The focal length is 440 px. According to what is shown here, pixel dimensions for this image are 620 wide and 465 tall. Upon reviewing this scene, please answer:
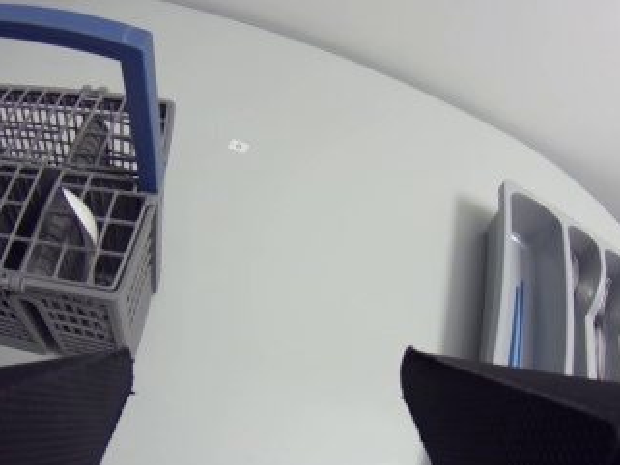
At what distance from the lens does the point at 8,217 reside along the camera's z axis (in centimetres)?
19.2

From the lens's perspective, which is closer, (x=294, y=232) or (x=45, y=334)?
(x=45, y=334)

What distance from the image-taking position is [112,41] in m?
0.153

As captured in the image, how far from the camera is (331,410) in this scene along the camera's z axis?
303 mm

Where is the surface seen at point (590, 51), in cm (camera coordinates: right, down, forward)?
(40.7, -26.1, 49.9)

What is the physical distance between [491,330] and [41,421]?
343 mm

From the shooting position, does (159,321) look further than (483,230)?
No

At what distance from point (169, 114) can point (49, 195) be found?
0.095m

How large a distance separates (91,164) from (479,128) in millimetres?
551

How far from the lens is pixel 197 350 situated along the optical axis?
30.2 cm

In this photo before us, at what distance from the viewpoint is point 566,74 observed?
21.27 inches

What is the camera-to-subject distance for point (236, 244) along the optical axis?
0.366m

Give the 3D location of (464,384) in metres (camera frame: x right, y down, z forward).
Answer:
(0.030, 0.029, 0.077)

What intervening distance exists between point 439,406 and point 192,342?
0.819 ft

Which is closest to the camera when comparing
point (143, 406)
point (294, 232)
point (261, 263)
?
point (143, 406)

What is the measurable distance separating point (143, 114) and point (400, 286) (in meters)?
0.276

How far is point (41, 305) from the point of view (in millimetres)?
187

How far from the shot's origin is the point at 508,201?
1.378 ft

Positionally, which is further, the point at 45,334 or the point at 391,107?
the point at 391,107

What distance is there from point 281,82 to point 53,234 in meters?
0.397

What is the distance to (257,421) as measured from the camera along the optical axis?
283 mm

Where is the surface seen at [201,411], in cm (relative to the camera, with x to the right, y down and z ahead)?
(-7.2, 12.3, 27.5)

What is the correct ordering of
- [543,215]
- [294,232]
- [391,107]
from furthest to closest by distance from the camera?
[391,107], [543,215], [294,232]
